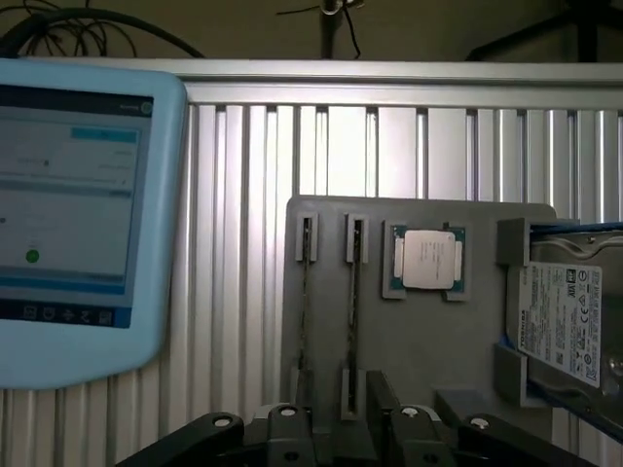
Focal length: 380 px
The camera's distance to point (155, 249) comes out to 265 millimeters.
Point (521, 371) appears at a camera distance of 251 millimeters.
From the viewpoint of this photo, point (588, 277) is 201 millimeters away.
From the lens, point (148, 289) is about 263 millimeters away.
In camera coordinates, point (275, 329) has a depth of 296 millimeters.
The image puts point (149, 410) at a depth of 296 millimeters.
